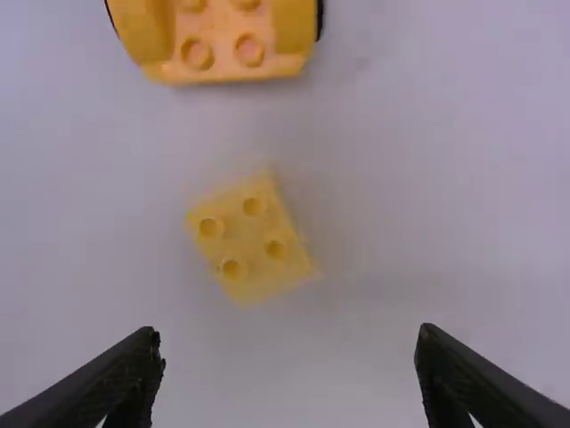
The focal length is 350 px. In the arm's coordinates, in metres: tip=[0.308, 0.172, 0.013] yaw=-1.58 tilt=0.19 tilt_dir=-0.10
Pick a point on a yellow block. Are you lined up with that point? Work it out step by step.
Yellow block: pixel (242, 227)
Where the gripper would land: (287, 293)
Offset right in the picture ≈ -0.014 m
Offset up in the picture ≈ 0.026 m
Picture right, in the arm's axes = (cos(yaw), sin(yaw)) = (cos(-1.58), sin(-1.58)) = (-0.009, -1.000)
Picture up, in the arm's axes = (-sin(yaw), cos(yaw)) = (1.000, -0.009)
Move = offset right × picture right + offset up × picture up = -0.014 × (-0.009, -1.000) + 0.026 × (1.000, -0.009) = (0.026, 0.014) m
Target = tip + move = (0.308, 0.172) + (0.026, 0.014) = (0.334, 0.186) m
Distance to move = √(0.026² + 0.014²) = 0.030 m
Lined up (within 0.02 m)? 0.030 ≥ 0.02, so no
